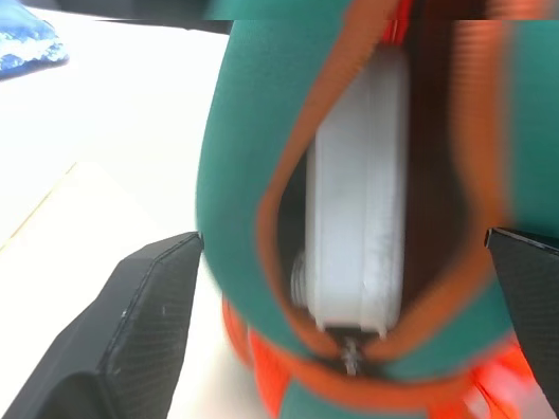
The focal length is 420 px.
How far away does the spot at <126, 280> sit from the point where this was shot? 7.1cm
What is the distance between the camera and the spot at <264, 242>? 11.2cm
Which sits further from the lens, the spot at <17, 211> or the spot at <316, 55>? the spot at <17, 211>
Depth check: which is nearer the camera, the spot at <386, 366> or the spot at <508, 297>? the spot at <508, 297>
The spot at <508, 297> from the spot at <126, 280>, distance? 7.6cm
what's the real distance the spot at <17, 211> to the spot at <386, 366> 29.2cm
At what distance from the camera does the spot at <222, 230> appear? 11.1cm
